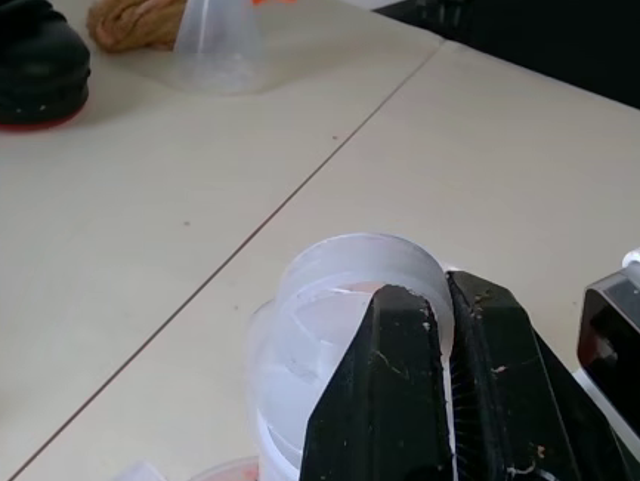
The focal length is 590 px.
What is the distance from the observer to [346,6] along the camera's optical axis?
813 mm

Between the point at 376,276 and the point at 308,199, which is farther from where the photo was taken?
the point at 308,199

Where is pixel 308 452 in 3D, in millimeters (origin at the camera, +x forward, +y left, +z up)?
(65, 1, -23)

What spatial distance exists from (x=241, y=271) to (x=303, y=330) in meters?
0.289

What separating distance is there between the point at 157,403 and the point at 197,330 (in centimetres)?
5.2

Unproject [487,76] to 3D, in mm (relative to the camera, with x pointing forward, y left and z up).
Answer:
(734, -213, 212)

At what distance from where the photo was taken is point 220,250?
15.90 inches

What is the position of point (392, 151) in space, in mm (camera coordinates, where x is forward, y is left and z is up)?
(535, -66, 82)

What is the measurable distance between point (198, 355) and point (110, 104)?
0.278 meters

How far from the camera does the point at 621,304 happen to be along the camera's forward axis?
0.471 feet

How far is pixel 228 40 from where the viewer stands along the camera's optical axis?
547mm

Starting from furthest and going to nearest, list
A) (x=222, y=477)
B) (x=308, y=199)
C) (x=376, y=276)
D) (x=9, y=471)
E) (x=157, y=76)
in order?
(x=157, y=76)
(x=308, y=199)
(x=9, y=471)
(x=222, y=477)
(x=376, y=276)

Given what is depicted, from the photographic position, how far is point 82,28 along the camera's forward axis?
59.4 centimetres

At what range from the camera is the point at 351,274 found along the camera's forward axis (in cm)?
10.2

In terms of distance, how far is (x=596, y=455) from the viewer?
0.061 metres

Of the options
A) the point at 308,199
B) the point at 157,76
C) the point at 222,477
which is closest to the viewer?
the point at 222,477

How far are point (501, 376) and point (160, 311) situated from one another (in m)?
0.314

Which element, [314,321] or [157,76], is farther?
[157,76]

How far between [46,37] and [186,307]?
10.31 inches

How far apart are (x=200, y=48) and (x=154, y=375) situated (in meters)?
0.331

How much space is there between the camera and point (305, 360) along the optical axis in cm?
10.7

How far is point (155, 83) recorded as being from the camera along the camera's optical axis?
0.553 meters

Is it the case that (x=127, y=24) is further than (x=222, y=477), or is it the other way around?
(x=127, y=24)
